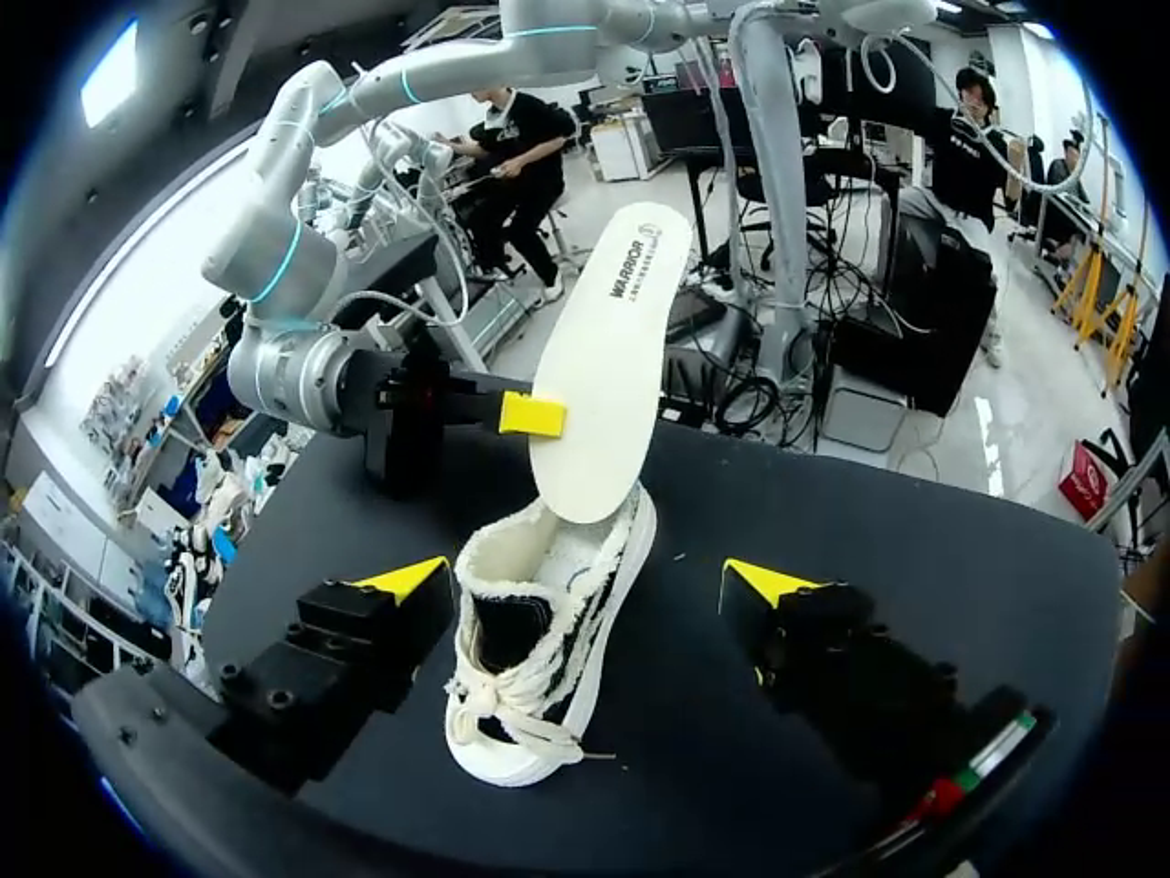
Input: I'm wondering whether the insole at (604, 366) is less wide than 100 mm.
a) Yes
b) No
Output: a
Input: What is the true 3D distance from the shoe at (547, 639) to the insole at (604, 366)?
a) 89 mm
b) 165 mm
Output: b
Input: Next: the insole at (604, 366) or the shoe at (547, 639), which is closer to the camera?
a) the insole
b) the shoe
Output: b
